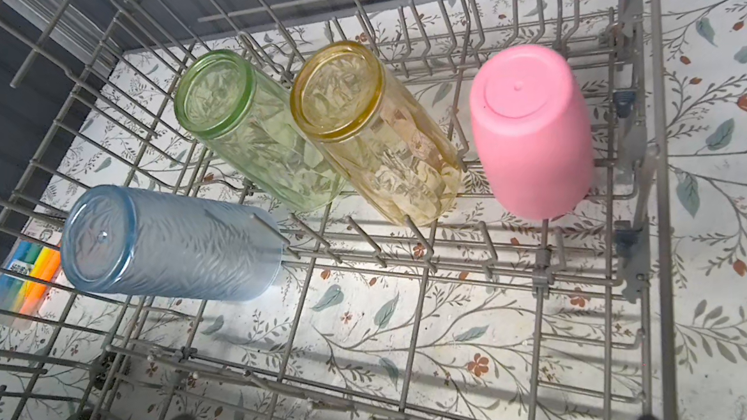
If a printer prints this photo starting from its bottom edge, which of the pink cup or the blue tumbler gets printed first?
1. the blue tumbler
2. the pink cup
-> 1.
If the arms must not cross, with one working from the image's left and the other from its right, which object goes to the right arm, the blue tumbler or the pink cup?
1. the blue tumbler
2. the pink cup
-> 2.
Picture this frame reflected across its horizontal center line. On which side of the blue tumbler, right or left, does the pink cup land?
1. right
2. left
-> 1.
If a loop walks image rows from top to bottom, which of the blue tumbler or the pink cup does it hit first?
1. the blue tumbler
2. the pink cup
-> 2.
